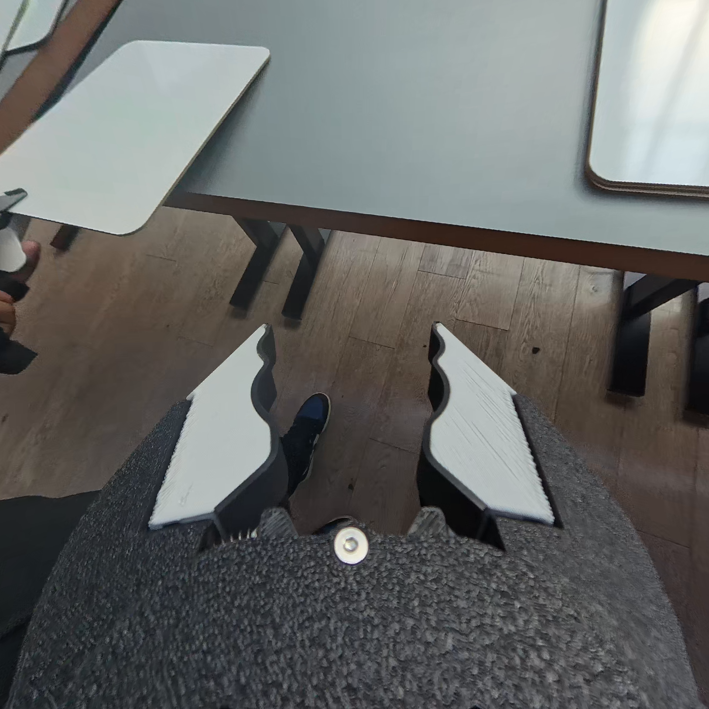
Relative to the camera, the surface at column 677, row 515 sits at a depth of 74.4 cm.
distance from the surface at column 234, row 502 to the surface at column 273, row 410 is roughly 100.0 cm
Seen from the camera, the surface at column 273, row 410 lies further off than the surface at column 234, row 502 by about 95.4 cm.
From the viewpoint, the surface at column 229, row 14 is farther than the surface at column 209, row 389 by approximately 32.3 cm.
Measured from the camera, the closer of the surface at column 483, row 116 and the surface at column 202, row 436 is the surface at column 202, row 436.
